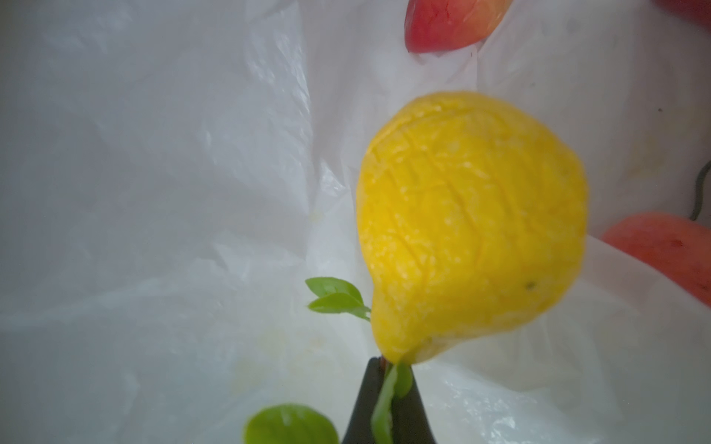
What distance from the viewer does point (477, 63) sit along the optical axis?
145 millimetres

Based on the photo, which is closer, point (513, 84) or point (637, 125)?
point (637, 125)

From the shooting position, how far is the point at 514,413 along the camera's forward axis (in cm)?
12.7

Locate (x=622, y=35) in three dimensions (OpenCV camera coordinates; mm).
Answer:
(114, -84, 114)

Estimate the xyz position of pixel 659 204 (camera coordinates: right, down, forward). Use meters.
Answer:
(0.121, -0.011, 0.105)

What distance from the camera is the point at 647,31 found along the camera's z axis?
11.0cm

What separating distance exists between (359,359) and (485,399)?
0.078 m

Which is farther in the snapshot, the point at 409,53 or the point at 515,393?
the point at 409,53

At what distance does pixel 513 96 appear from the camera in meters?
0.135

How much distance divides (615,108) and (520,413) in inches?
5.69

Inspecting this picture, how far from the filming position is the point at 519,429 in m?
0.125

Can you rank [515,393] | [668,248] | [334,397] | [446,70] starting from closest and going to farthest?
1. [668,248]
2. [515,393]
3. [446,70]
4. [334,397]

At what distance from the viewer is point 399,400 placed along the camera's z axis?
6.9cm

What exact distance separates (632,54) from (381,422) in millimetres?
174

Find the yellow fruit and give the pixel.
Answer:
[473,222]

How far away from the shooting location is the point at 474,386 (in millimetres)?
136

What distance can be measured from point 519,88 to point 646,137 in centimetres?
5.8

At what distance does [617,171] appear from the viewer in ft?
0.369
